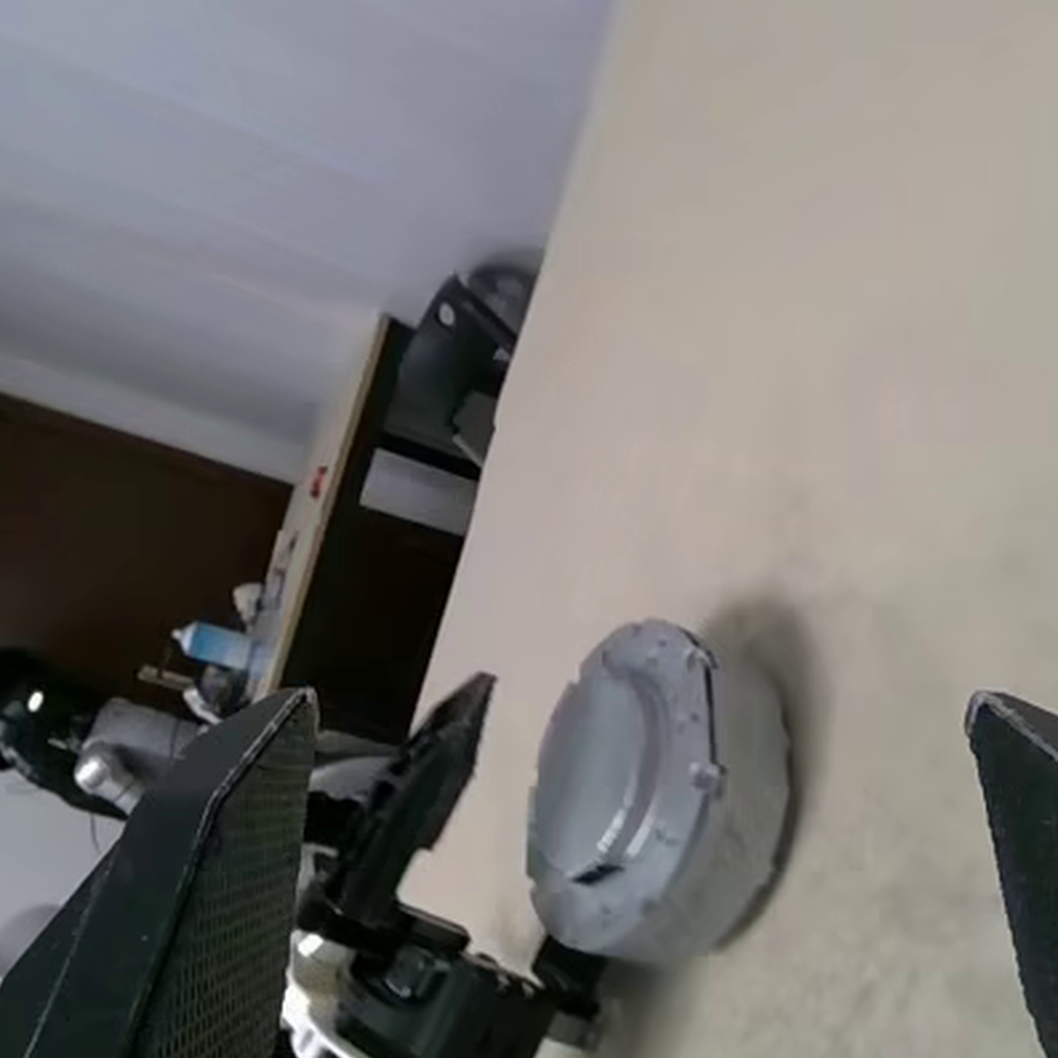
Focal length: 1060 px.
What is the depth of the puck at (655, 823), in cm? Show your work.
True size: about 7.8 cm
Edges: (628, 959), (693, 633)
Size in pixels = sqrt((693 - 628)^2 + (959 - 633)^2) = 332 px
Distance = focal length * true size / size in pixels = 1060 * 7.8 / 332 = 24.9 cm
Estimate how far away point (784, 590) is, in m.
0.262
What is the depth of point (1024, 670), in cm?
18.0
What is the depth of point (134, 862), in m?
0.072
